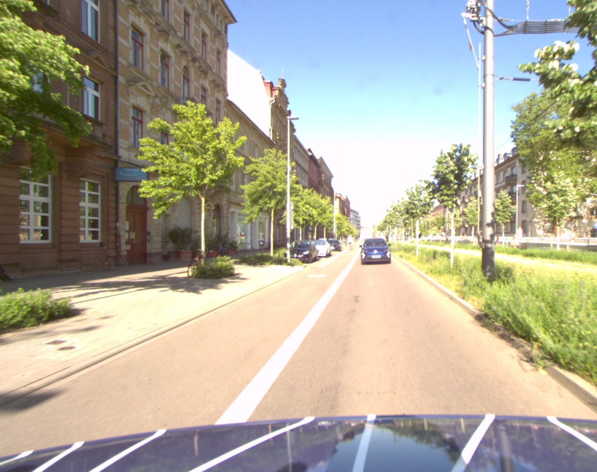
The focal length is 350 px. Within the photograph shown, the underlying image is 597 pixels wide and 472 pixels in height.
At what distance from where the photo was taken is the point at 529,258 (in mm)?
21464

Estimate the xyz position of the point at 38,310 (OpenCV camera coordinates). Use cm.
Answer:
(-450, 134, 747)

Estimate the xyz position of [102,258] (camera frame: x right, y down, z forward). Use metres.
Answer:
(-8.07, 0.97, 17.30)

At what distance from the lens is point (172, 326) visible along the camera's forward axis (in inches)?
296

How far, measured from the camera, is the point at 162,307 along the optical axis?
9376 mm

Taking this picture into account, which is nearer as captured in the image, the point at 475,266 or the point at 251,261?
the point at 475,266

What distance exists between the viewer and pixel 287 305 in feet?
30.3

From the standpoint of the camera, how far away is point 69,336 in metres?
6.95

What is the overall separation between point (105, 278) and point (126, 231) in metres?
5.18

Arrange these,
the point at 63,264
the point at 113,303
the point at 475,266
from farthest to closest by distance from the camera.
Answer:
1. the point at 63,264
2. the point at 475,266
3. the point at 113,303

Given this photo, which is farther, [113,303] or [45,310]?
[113,303]

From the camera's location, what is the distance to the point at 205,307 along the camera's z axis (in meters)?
9.33

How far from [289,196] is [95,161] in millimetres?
8736

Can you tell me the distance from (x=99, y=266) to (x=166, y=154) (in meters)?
6.52

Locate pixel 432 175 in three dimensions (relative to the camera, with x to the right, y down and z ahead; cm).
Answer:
(556, -249, 1350)

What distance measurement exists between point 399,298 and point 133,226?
15031 mm

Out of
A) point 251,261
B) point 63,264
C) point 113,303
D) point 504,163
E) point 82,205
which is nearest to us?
point 113,303

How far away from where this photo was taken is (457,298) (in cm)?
786

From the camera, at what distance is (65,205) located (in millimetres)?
15353

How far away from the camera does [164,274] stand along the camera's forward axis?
1585 cm

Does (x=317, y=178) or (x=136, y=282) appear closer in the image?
(x=136, y=282)

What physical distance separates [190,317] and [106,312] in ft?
6.53

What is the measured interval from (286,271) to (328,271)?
218 centimetres
